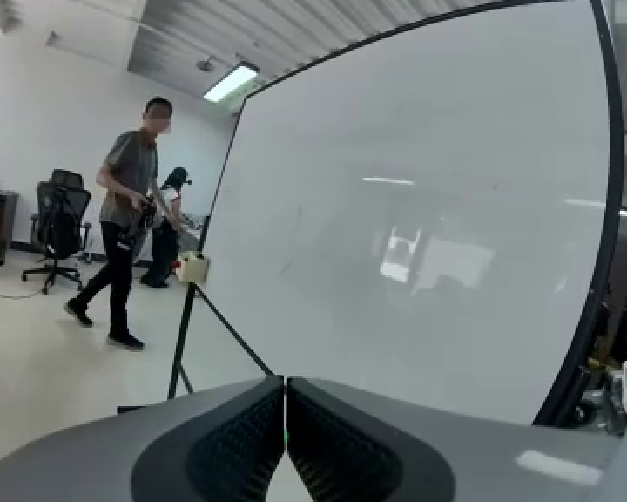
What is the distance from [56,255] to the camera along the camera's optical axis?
5.446 feet

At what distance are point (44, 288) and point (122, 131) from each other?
2.214m

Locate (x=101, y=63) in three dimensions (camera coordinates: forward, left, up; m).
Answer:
(2.279, 2.628, 2.443)

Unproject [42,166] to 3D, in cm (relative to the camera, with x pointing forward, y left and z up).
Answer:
(213.4, 325.4, 105.7)

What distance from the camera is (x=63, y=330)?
4.556 ft

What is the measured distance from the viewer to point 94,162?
2584 mm

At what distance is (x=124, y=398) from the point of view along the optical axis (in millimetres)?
1159

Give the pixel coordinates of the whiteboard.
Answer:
(417, 232)

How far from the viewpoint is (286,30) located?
6.238 feet

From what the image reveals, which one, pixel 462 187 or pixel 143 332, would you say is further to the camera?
pixel 143 332

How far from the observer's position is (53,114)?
2.061 meters

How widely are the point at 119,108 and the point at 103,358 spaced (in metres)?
3.091

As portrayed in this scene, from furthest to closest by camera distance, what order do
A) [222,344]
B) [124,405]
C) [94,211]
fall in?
[94,211], [222,344], [124,405]

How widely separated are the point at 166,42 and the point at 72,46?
138.1 cm

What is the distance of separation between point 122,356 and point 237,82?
2624mm

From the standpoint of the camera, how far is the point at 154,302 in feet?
8.009

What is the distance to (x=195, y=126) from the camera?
3.381 m

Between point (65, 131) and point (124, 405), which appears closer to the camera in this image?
point (124, 405)
